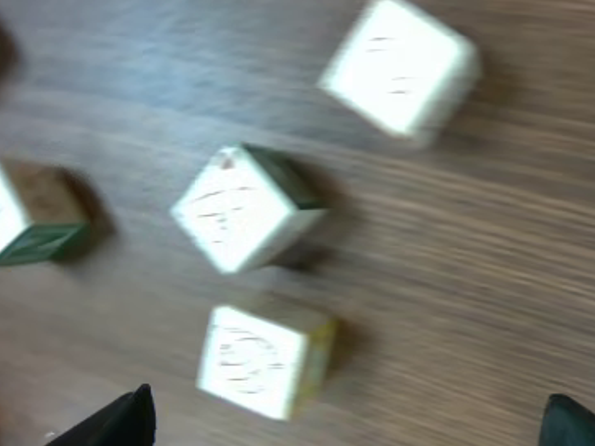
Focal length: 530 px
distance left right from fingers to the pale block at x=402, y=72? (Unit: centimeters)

right by 1.5 cm

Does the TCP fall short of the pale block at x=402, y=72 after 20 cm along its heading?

no

